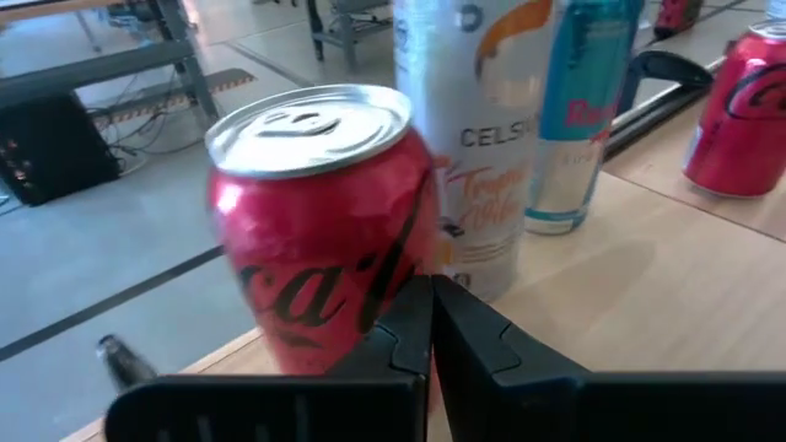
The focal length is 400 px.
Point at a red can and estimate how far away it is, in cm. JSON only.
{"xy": [323, 188], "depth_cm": 8.7}
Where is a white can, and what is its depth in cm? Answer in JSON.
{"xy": [473, 43], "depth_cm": 12.2}
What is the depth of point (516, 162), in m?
0.153
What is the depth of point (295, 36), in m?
4.272
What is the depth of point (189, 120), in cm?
282.0
